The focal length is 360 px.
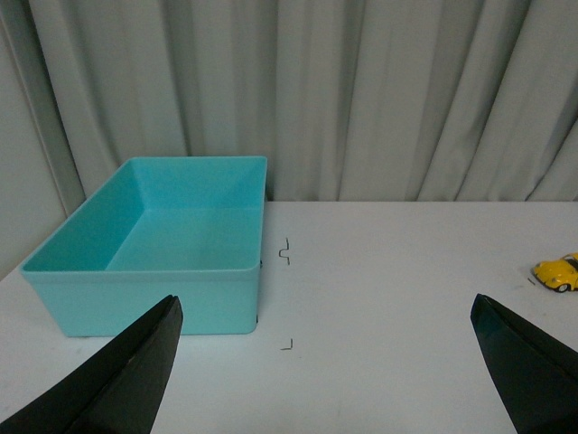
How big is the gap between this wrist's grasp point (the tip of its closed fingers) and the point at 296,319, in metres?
0.348

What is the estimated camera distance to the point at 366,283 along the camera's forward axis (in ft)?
1.619

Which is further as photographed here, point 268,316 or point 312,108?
point 312,108

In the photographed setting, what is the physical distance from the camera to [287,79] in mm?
548

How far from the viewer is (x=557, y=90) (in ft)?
1.844

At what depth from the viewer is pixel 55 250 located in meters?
0.402

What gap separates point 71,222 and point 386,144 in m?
0.482

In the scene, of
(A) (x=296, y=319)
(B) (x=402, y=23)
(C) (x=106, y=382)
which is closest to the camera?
(C) (x=106, y=382)

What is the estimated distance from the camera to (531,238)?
606 mm

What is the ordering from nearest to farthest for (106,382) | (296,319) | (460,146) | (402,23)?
(106,382) → (296,319) → (402,23) → (460,146)

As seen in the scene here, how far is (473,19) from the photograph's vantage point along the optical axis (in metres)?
0.518

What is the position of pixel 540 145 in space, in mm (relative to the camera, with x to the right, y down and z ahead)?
(430, -132, 610)

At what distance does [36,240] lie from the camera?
55.8 centimetres

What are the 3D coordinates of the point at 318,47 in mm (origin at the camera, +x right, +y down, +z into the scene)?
(43, -254, 523)

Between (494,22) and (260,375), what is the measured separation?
57.1 cm

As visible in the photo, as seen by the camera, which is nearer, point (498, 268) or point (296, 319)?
point (296, 319)

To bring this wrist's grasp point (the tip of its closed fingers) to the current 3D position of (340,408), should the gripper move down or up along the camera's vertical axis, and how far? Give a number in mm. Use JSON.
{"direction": "down", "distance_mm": 156}

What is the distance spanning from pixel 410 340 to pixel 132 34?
1.800ft

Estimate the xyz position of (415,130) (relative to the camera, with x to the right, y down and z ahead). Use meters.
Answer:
(0.212, -0.152, 0.598)

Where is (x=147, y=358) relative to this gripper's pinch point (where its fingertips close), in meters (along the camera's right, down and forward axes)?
(-0.040, 0.009, -0.022)

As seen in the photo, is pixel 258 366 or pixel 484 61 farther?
pixel 484 61

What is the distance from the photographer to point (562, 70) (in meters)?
0.546

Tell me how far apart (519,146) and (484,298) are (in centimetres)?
64.1

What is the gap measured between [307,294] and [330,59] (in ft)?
1.123

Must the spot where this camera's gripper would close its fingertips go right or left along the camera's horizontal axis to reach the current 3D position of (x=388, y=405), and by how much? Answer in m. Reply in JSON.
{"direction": "right", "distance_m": 0.088}

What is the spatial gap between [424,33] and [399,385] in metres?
0.473

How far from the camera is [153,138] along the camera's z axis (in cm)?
59.3
